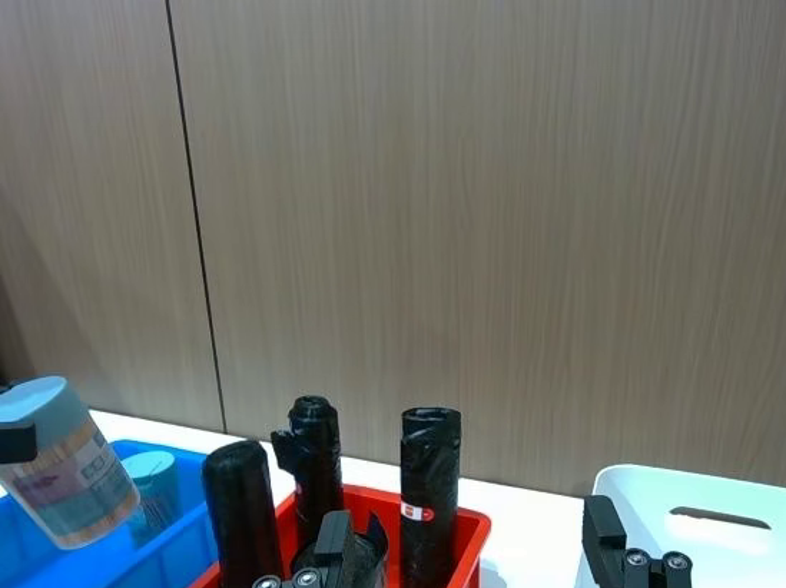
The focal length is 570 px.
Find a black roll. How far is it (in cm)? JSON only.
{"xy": [431, 439], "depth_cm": 41.0}
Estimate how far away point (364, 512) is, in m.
0.487
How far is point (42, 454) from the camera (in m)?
0.267
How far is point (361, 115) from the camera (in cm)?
56.3
